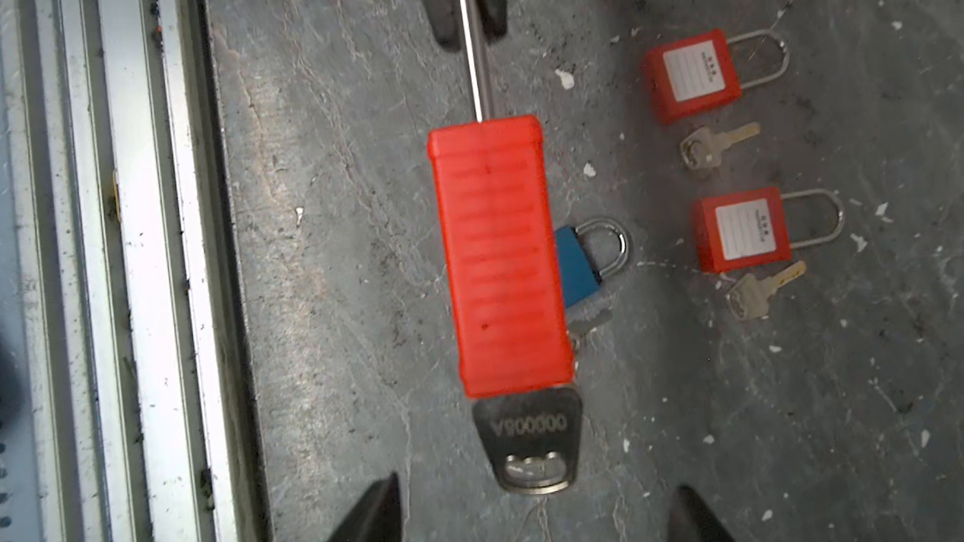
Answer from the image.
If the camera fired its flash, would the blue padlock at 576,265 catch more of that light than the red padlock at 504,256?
No
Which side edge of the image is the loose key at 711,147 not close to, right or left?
Left
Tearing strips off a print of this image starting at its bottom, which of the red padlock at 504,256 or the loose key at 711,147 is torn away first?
The red padlock
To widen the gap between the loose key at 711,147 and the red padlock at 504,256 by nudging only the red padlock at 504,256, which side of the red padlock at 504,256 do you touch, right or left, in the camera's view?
Right
